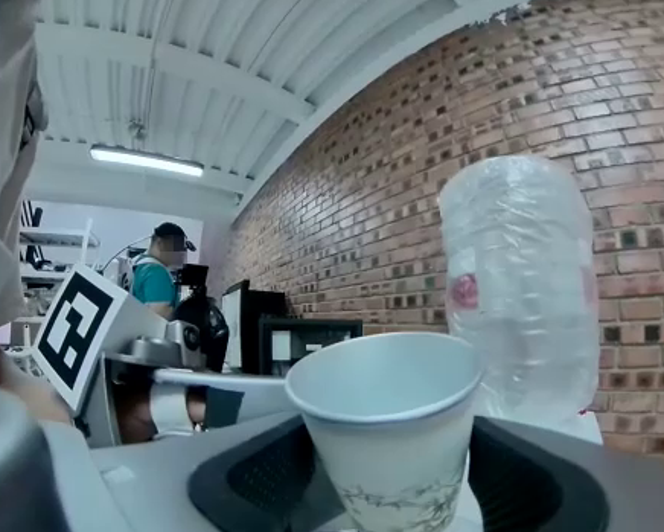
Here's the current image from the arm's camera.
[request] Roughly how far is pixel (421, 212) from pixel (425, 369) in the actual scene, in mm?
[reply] 820
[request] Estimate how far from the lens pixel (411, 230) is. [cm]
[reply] 83.3
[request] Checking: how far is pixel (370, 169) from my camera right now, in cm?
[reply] 108.8
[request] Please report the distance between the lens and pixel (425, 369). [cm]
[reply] 8.3
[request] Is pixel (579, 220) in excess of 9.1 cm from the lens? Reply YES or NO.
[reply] YES
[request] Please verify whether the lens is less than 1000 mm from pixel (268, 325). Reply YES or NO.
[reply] YES
